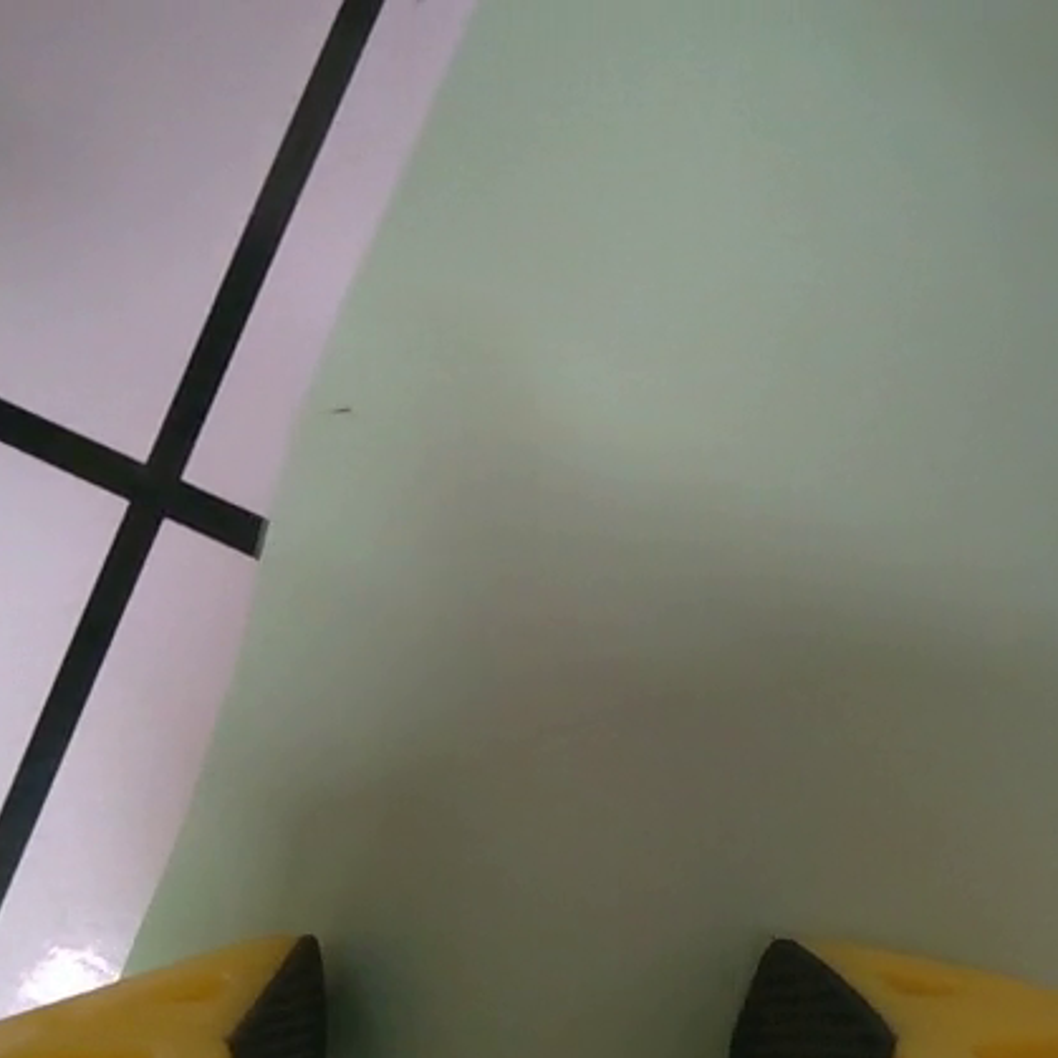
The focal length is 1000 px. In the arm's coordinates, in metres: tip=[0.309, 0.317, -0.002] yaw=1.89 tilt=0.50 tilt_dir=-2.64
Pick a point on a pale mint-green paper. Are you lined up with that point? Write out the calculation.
Pale mint-green paper: at (809, 511)
Where the gripper would land: (559, 984)
Error right in the image ≈ 0.022 m
Error up in the image ≈ 0.042 m
Image right, in the arm's axes = (cos(yaw), sin(yaw)) = (cos(1.89), sin(1.89)) = (-0.314, 0.949)
Image up, in the arm's axes = (-sin(yaw), cos(yaw)) = (-0.949, -0.314)
Move = error right * image right + error up * image up = 0.022 * (-0.314, 0.949) + 0.042 * (-0.949, -0.314) = (-0.047, 0.008) m
Target = tip + move = (0.309, 0.317) + (-0.047, 0.008) = (0.262, 0.325) m
Length of the move = sqrt((-0.047)^2 + 0.008^2) = 0.048 m
Lined up (within 0.02 m)? 0.048 >= 0.02, so no
